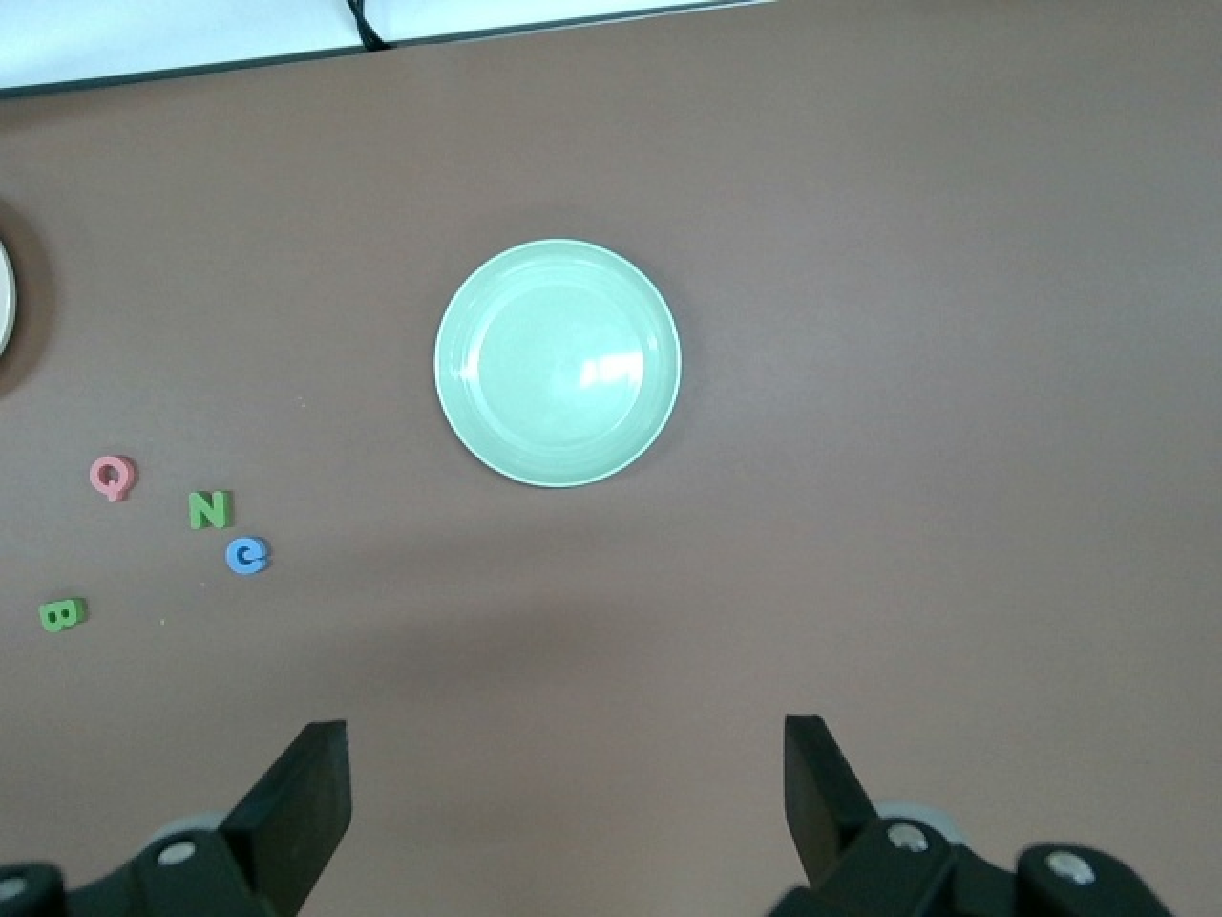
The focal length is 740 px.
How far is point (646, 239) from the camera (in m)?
0.609
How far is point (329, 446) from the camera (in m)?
0.622
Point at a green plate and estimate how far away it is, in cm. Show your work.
Pixel: (554, 360)
Endpoints: (557, 239), (557, 488)
Size in the image = 488 - 239 = 249 px
Real size: about 20.0 cm
Distance = focal length * real size / size in the image = 740 * 20.0 / 249 = 59.4 cm
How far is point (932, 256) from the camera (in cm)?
60.4
